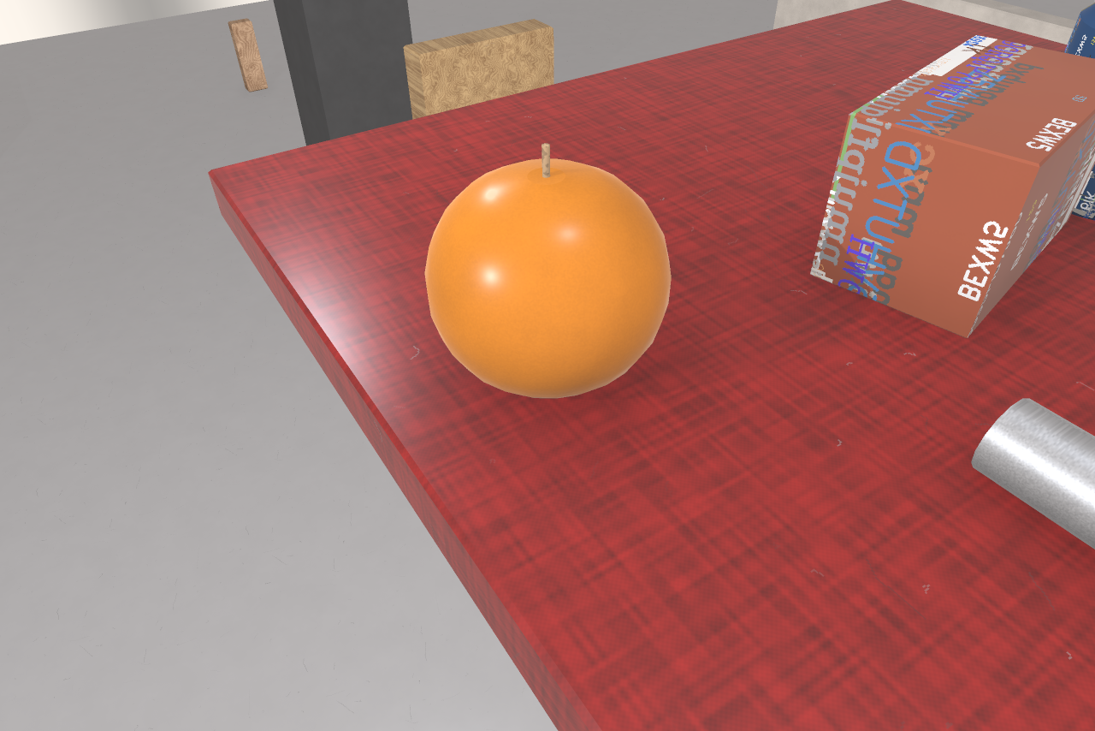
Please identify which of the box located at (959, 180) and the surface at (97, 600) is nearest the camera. The box located at (959, 180).
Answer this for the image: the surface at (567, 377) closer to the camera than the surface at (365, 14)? Yes.
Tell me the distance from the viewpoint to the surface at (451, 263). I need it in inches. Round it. 9 inches.
